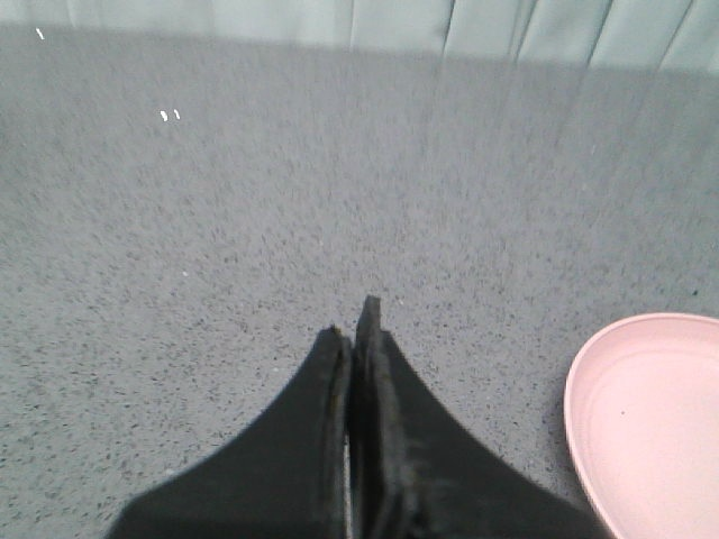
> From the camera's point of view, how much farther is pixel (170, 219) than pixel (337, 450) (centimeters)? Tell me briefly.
By about 33.1 centimetres.
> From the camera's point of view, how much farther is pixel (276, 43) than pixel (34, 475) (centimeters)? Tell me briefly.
By about 39.4 centimetres.
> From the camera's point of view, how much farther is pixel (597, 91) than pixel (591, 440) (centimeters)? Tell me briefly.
By about 34.1 centimetres.
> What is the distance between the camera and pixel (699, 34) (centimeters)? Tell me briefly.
Roughly 68.6 centimetres from the viewpoint.
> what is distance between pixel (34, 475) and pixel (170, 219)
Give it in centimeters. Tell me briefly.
Estimated: 19.7 centimetres.
